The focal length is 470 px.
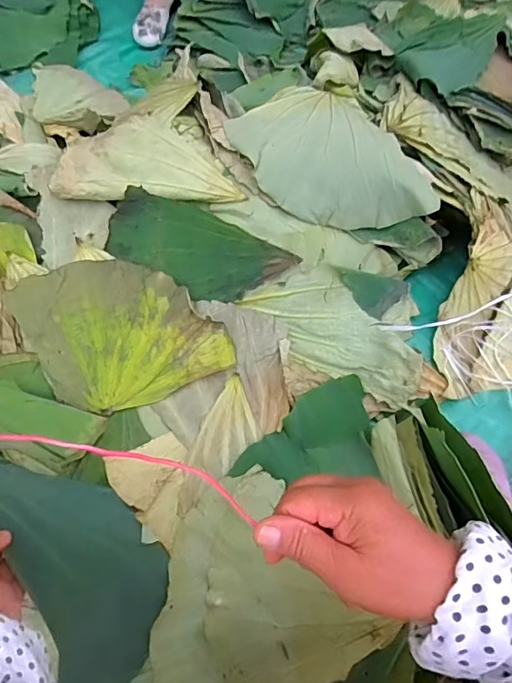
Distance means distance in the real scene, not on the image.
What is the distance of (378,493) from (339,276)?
0.598 m

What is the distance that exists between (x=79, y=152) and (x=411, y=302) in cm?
67.8

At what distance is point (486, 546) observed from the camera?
0.932ft

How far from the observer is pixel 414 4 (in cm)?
139.7

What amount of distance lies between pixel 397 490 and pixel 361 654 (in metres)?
0.205

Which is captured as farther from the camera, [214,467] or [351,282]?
[351,282]

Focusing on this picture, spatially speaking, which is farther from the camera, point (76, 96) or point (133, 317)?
point (76, 96)

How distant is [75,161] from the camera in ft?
2.599

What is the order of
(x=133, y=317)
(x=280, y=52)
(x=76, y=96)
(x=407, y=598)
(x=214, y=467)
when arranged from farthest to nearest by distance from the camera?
(x=280, y=52) > (x=76, y=96) > (x=133, y=317) > (x=214, y=467) > (x=407, y=598)

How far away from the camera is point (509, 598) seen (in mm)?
264

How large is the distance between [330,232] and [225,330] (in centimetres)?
26.1

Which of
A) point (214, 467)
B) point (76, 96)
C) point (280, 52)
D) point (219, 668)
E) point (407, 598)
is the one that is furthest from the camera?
point (280, 52)

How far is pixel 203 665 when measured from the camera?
2.046 feet

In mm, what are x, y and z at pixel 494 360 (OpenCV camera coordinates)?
(454, 37, 887)

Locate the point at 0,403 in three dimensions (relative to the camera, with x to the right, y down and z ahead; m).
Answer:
(-0.377, 0.092, 0.686)

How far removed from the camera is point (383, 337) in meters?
0.867

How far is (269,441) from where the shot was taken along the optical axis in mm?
742

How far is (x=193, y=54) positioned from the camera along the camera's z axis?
1.299 meters

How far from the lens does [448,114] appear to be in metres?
1.066

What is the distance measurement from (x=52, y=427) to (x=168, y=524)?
21.4 centimetres

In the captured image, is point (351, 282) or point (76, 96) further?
point (76, 96)

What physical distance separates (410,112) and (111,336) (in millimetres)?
741

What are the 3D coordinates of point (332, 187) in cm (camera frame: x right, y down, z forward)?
(13.5, -27.2, 82.5)
